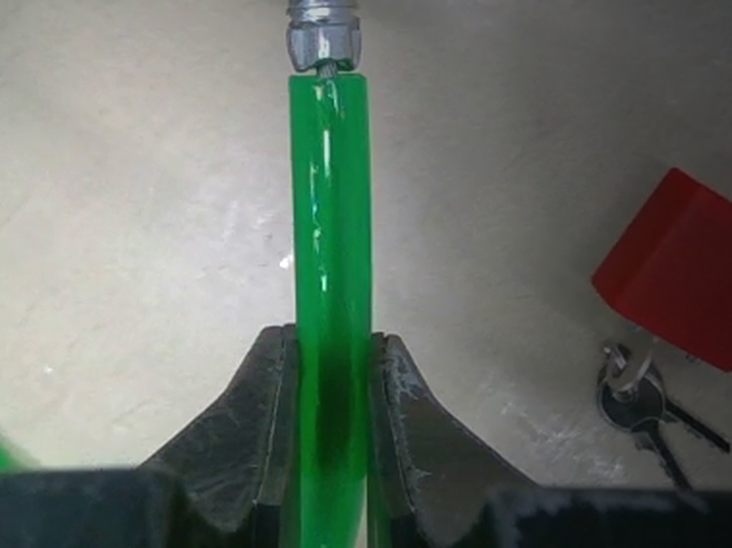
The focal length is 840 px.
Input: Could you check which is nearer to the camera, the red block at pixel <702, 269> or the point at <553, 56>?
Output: The red block at pixel <702, 269>
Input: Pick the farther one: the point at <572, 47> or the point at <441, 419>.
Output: The point at <572, 47>
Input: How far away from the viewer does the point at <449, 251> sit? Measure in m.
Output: 0.210 m
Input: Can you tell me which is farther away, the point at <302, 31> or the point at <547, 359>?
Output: The point at <547, 359>
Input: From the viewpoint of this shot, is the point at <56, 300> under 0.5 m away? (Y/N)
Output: Y
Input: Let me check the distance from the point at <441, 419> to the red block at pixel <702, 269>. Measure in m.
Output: 0.088 m
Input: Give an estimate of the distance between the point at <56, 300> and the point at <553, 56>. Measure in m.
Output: 0.163 m
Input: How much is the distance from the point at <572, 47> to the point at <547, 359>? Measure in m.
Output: 0.074 m
